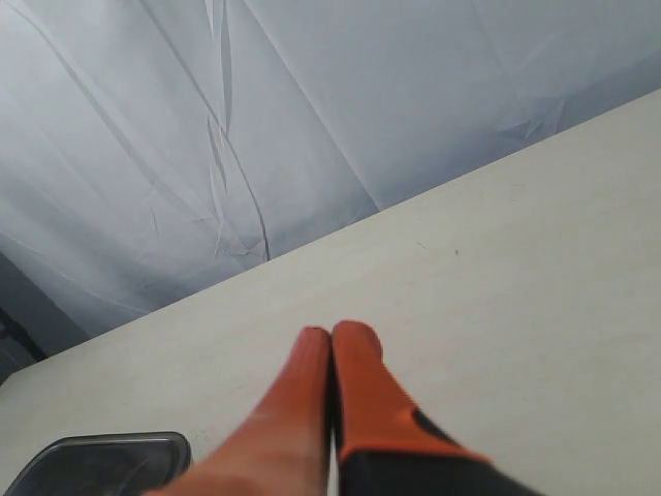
Q: Please verify whether the lens is less than 310 millimeters from the spot at 224,343. Format: JSON
A: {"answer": false}
Q: I'm checking: the spot at 129,317 further than 700 millimeters from the camera? Format: JSON
A: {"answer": true}
Q: How far is the spot at 205,374 from where the picture was taken, in millimetres? No need to be exact. Format: JSON
A: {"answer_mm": 591}
Q: The spot at 93,211 is it farther from camera than the spot at 300,309? Format: JSON
A: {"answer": true}
Q: Which of the spot at 95,243 or the spot at 344,385 is the shorter distance from the camera? Format: JSON
A: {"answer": "spot at 344,385"}
Q: Distance from the spot at 95,243 to the spot at 93,211, in millimetres? No need to be exact. Format: JSON
A: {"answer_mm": 69}
